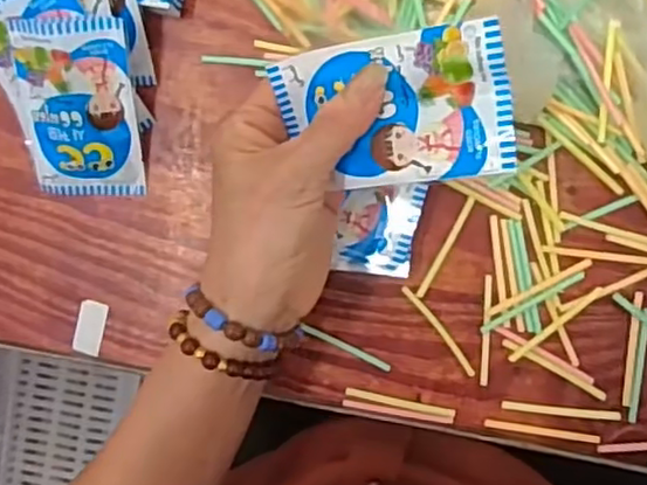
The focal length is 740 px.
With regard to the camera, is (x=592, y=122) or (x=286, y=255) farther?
(x=592, y=122)

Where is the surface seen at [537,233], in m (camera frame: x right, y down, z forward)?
(0.118, -0.005, 0.415)

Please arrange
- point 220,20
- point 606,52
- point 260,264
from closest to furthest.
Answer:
point 260,264
point 606,52
point 220,20

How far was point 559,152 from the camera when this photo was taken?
0.41 metres

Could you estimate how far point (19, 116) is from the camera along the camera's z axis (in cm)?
42.7

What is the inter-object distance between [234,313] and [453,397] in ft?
0.54

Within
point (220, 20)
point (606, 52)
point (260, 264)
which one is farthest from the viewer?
point (220, 20)

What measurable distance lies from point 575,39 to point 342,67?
0.450ft

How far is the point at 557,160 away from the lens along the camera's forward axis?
16.23 inches

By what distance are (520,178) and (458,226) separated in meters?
0.04

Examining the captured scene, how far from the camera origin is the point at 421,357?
429 mm

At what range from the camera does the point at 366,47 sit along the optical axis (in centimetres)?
32.0

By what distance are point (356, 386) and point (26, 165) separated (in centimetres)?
23.8

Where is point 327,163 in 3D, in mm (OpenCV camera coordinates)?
(2, -34, 321)

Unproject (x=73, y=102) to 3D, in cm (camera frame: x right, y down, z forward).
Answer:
(-14.0, -7.9, 41.1)

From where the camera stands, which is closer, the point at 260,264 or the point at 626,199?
the point at 260,264

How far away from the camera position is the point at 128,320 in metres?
0.45

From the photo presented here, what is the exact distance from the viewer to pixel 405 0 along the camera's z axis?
1.327 ft

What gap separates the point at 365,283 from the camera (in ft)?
1.41

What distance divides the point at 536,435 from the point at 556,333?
6.0 centimetres

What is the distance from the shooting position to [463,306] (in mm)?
426

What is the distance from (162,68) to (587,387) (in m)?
0.30

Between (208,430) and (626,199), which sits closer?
(208,430)
